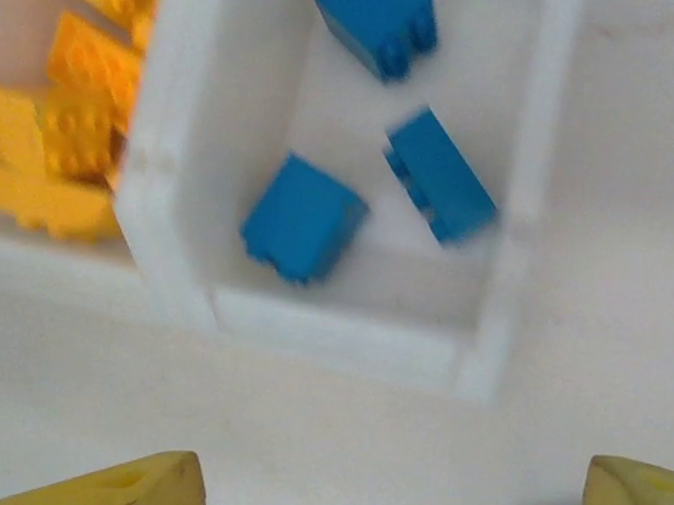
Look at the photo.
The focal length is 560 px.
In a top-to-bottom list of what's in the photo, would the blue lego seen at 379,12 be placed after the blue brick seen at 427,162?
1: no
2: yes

1

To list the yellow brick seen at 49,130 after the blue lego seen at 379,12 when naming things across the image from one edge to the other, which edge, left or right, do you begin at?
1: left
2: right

2

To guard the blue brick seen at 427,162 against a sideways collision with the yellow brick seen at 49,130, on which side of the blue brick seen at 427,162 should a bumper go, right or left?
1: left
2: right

1

